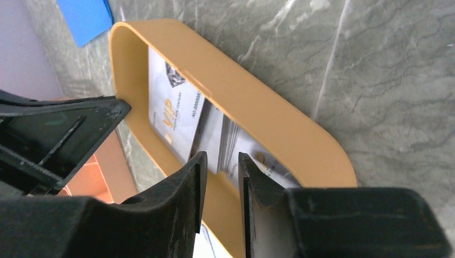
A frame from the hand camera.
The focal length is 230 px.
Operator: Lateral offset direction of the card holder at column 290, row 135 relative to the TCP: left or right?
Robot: right
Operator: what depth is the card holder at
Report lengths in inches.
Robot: 4.3 in
